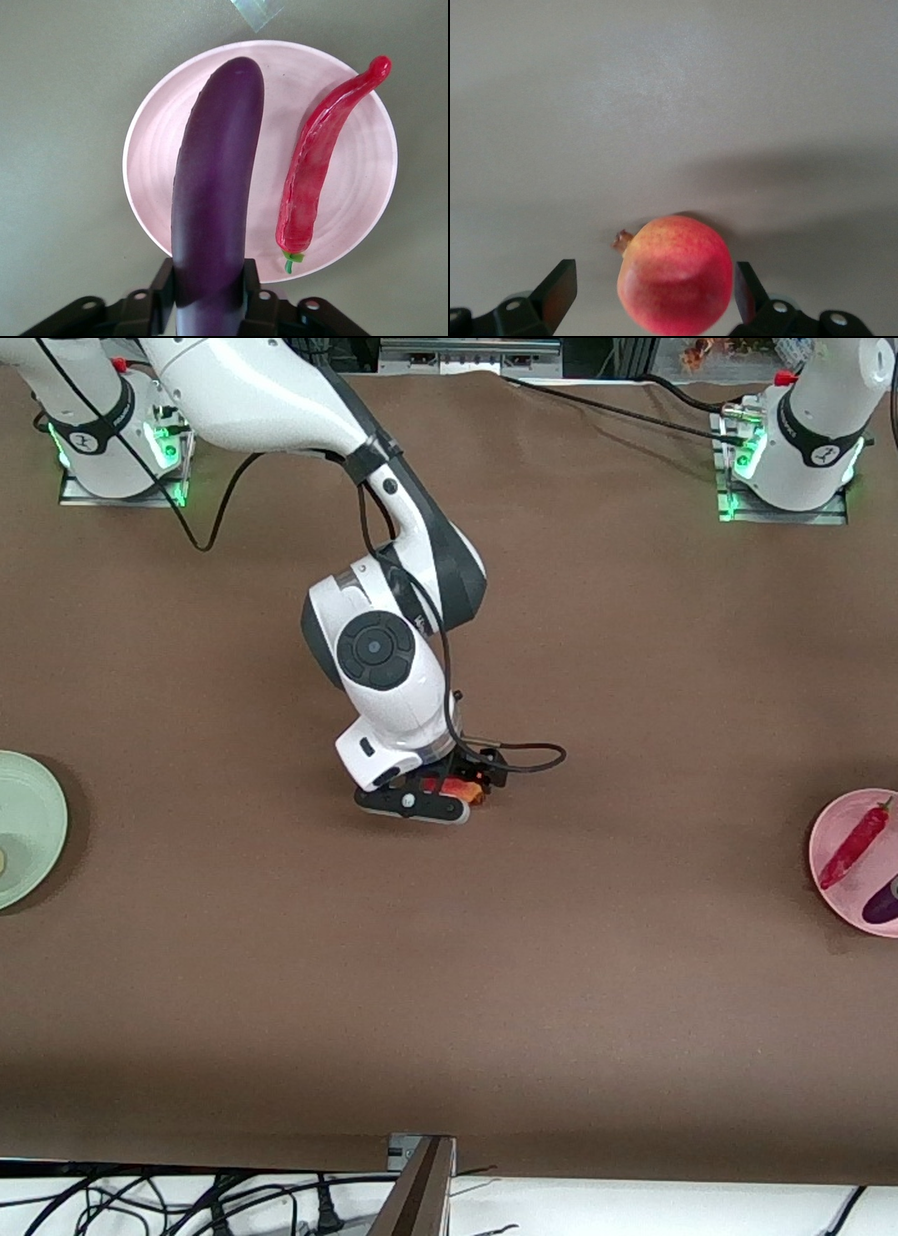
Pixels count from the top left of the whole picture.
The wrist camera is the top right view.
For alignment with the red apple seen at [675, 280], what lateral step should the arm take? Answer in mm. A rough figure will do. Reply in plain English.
Measured left/right from the fingertips, the red apple seen at [675, 280] sits 10 mm right.
